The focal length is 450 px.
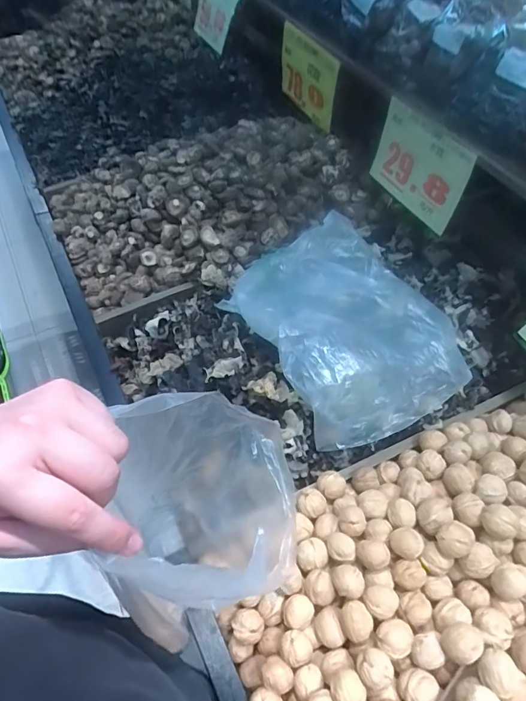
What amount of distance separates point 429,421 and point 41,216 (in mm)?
849

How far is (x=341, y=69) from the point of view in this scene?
0.956 meters

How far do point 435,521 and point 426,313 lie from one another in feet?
0.926

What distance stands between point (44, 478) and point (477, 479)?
20.16 inches

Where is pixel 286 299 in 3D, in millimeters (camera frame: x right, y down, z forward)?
(32, -70, 626)

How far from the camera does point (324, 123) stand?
104.4 centimetres

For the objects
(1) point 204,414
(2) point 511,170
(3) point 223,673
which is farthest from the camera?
(2) point 511,170

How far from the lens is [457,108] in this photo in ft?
2.393

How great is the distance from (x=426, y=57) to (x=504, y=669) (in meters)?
0.859

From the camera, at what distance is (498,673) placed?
1.406 ft

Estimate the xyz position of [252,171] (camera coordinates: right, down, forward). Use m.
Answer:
(-0.021, -0.350, 0.889)

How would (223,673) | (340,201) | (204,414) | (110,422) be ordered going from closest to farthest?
(110,422), (204,414), (223,673), (340,201)

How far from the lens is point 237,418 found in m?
0.423

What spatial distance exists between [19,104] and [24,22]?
33.8cm

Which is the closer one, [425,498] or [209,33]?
[425,498]

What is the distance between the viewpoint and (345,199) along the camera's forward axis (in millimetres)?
944

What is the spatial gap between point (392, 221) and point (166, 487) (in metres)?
0.738

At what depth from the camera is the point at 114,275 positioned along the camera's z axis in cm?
83.3

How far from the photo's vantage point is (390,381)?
0.565 m

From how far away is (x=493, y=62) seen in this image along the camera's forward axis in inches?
25.89

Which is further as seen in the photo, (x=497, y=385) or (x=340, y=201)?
(x=340, y=201)

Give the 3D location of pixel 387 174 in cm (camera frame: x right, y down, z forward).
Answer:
(24.4, -34.3, 88.7)

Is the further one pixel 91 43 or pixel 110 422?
pixel 91 43
